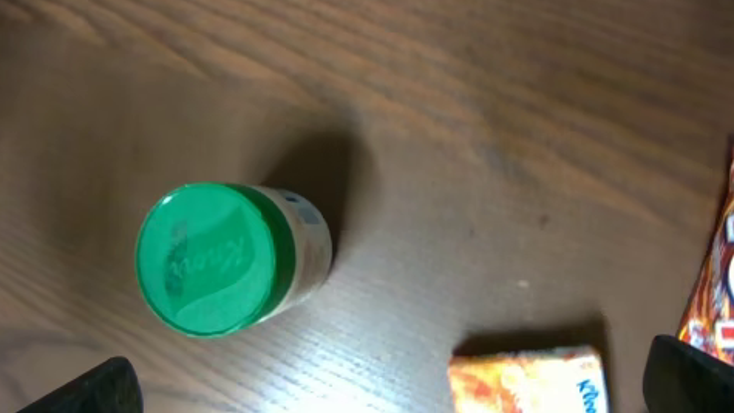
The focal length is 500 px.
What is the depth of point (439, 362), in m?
0.272
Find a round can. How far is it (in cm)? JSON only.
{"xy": [235, 248], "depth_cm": 20.7}
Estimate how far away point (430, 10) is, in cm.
27.7
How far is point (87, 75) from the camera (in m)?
0.318
